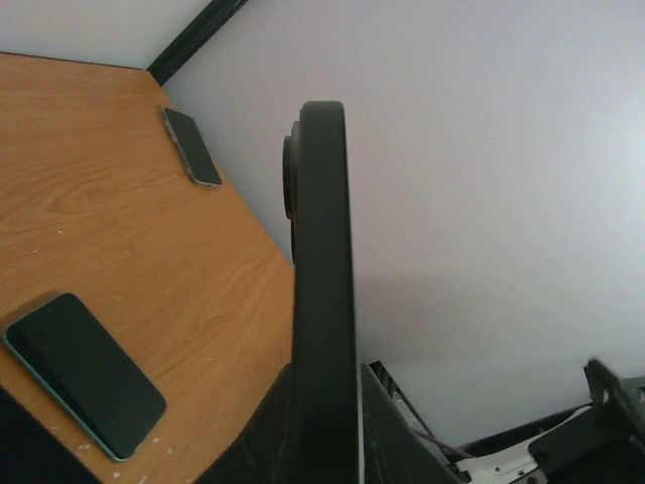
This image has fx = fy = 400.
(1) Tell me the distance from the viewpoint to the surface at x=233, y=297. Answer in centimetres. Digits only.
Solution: 56.0
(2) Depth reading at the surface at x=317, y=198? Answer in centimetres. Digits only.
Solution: 7.1
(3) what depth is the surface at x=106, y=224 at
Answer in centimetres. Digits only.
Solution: 44.2
